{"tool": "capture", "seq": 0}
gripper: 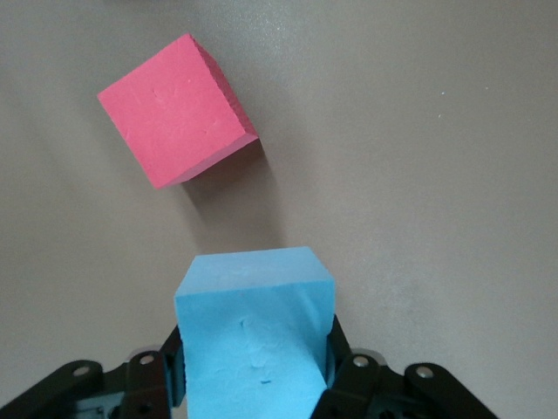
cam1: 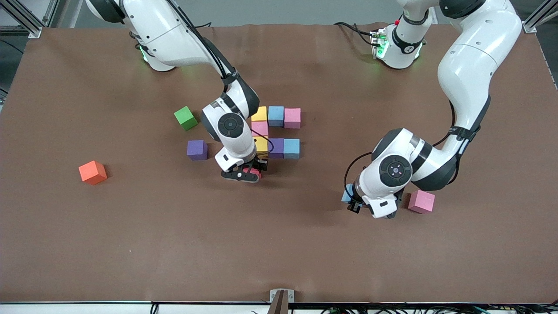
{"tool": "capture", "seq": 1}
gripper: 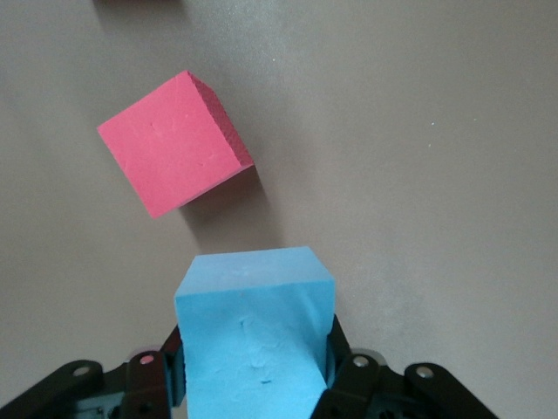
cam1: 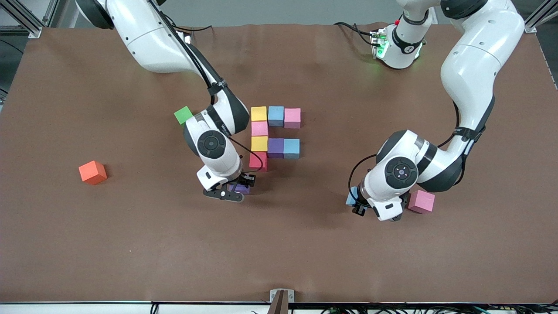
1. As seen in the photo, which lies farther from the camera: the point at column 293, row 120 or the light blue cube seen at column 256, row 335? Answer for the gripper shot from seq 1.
point at column 293, row 120
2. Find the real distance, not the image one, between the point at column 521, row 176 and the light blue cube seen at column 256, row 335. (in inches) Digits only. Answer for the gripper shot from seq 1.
8.9
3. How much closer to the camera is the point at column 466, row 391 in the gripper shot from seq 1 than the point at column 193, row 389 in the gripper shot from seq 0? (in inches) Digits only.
1.1
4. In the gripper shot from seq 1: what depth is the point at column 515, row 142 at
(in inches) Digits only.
9.3
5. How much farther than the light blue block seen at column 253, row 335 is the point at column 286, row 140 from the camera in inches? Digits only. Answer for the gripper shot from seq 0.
4.5
